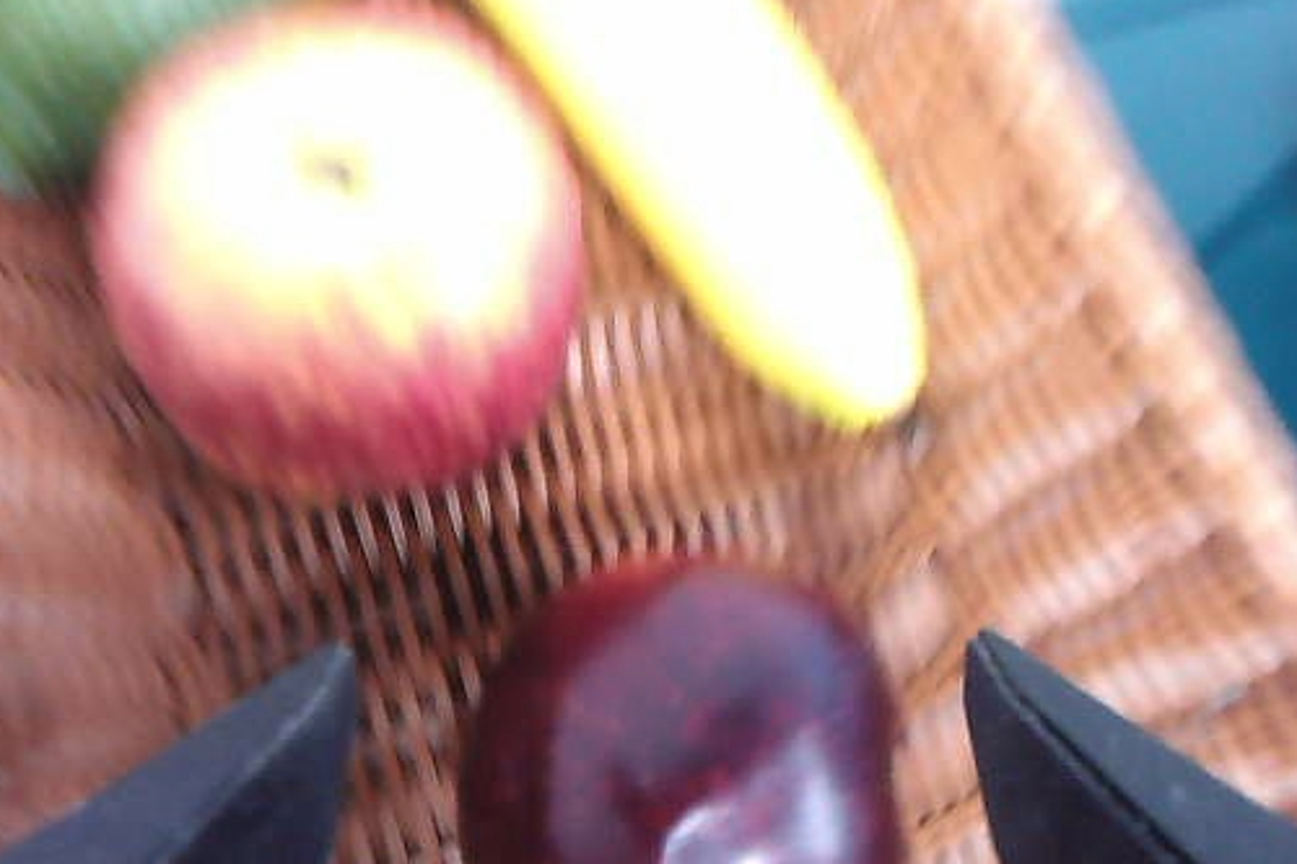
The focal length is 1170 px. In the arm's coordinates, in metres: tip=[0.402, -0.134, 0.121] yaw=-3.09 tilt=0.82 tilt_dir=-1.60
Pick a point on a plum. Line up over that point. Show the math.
Plum: at (678, 779)
Spot straight below the gripper: (659, 712)
Offset right in the picture ≈ 0.003 m
Offset up in the picture ≈ -0.007 m
Picture right, in the arm's axes = (cos(yaw), sin(yaw)) = (cos(-3.09), sin(-3.09)) = (-0.999, -0.052)
Picture up, in the arm's axes = (-sin(yaw), cos(yaw)) = (0.052, -0.999)
Move = offset right × picture right + offset up × picture up = 0.003 × (-0.999, -0.052) + (-0.007) × (0.052, -0.999) = (-0.003, 0.007) m
New position = tip + move = (0.402, -0.134) + (-0.003, 0.007) = (0.399, -0.127) m
Distance to move = √((-0.003)² + 0.007²) = 0.008 m
Lined up to begin with (within 0.02 m)? 0.008 < 0.02, so yes
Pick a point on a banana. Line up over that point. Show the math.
Banana: at (634, 50)
Spot straight below the gripper: (659, 712)
Offset right in the picture ≈ -0.003 m
Offset up in the picture ≈ 0.107 m
Picture right, in the arm's axes = (cos(yaw), sin(yaw)) = (cos(-3.09), sin(-3.09)) = (-0.999, -0.052)
Picture up, in the arm's axes = (-sin(yaw), cos(yaw)) = (0.052, -0.999)
Move = offset right × picture right + offset up × picture up = -0.003 × (-0.999, -0.052) + 0.107 × (0.052, -0.999) = (0.009, -0.107) m
New position = tip + move = (0.402, -0.134) + (0.009, -0.107) = (0.411, -0.241) m
Distance to move = √(0.009² + (-0.107)²) = 0.107 m
Lined up to begin with (within 0.02 m)? 0.107 ≥ 0.02, so no
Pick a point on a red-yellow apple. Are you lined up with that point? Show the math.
Red-yellow apple: at (341, 245)
Spot straight below the gripper: (659, 712)
Offset right in the picture ≈ -0.042 m
Offset up in the picture ≈ 0.057 m
Picture right, in the arm's axes = (cos(yaw), sin(yaw)) = (cos(-3.09), sin(-3.09)) = (-0.999, -0.052)
Picture up, in the arm's axes = (-sin(yaw), cos(yaw)) = (0.052, -0.999)
Move = offset right × picture right + offset up × picture up = -0.042 × (-0.999, -0.052) + 0.057 × (0.052, -0.999) = (0.045, -0.055) m
New position = tip + move = (0.402, -0.134) + (0.045, -0.055) = (0.447, -0.189) m
Distance to move = √(0.045² + (-0.055)²) = 0.071 m
Lined up (within 0.02 m)? 0.071 ≥ 0.02, so no
